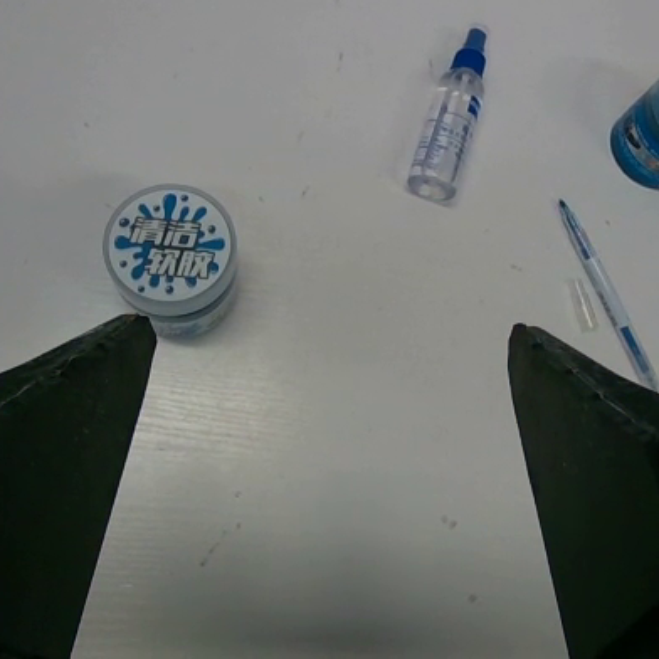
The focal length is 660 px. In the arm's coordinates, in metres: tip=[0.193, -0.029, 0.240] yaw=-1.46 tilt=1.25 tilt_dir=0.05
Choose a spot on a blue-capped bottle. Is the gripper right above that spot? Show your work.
Blue-capped bottle: pixel (444, 145)
Going straight down, the gripper lands at: (266, 437)
Gap right in the image ~ 0.099 m
Gap up in the image ~ 0.175 m
Image right, in the arm's axes = (cos(yaw), sin(yaw)) = (cos(-1.46), sin(-1.46)) = (0.111, -0.994)
Image up, in the arm's axes = (-sin(yaw), cos(yaw)) = (0.994, 0.111)
Move = gap right * image right + gap up * image up = 0.099 * (0.111, -0.994) + 0.175 * (0.994, 0.111) = (0.185, -0.079) m
Target = tip + move = (0.193, -0.029) + (0.185, -0.079) = (0.378, -0.108) m
Distance to move = sqrt(0.185**2 + (-0.079)**2) = 0.201 m
Lined up (within 0.02 m)? 0.201 >= 0.02, so no
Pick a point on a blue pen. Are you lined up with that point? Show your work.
Blue pen: pixel (594, 268)
Going straight down, the gripper lands at: (266, 437)
Gap right in the image ~ 0.206 m
Gap up in the image ~ 0.110 m
Image right, in the arm's axes = (cos(yaw), sin(yaw)) = (cos(-1.46), sin(-1.46)) = (0.111, -0.994)
Image up, in the arm's axes = (-sin(yaw), cos(yaw)) = (0.994, 0.111)
Move = gap right * image right + gap up * image up = 0.206 * (0.111, -0.994) + 0.110 * (0.994, 0.111) = (0.132, -0.193) m
Target = tip + move = (0.193, -0.029) + (0.132, -0.193) = (0.325, -0.222) m
Distance to move = sqrt(0.132**2 + (-0.193)**2) = 0.234 m
Lined up (within 0.02 m)? 0.234 >= 0.02, so no
